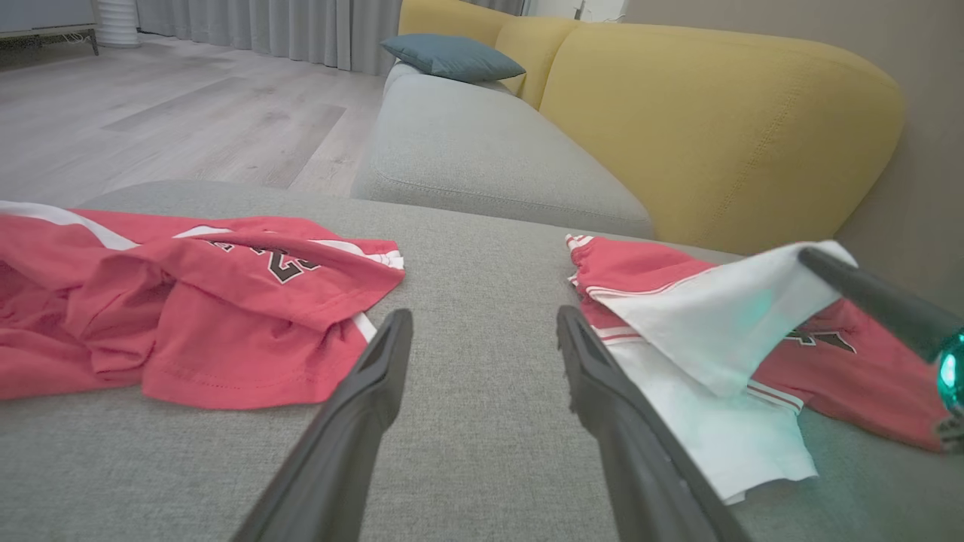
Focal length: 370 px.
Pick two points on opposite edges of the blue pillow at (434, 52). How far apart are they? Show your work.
Actual size ≈ 64.6 cm
Edge pixels: (382, 41), (524, 72)
Apparent size = √((524 - 382)² + (72 - 41)²) = 145 px
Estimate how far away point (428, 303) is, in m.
0.268
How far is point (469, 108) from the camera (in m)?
0.967
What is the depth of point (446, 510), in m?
0.166
